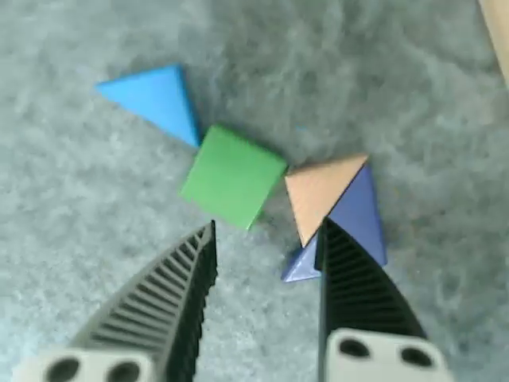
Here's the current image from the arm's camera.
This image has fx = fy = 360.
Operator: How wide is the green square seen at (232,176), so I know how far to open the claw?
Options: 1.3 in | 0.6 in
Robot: 1.3 in
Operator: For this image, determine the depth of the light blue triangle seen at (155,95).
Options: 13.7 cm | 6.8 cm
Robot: 13.7 cm
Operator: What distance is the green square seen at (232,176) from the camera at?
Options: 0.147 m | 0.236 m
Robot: 0.147 m
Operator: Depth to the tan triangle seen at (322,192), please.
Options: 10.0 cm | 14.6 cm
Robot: 14.6 cm
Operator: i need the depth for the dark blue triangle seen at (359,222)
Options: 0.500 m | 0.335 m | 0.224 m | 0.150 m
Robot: 0.150 m
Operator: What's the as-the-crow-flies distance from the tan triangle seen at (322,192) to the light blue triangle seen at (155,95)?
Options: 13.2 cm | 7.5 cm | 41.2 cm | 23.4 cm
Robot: 7.5 cm
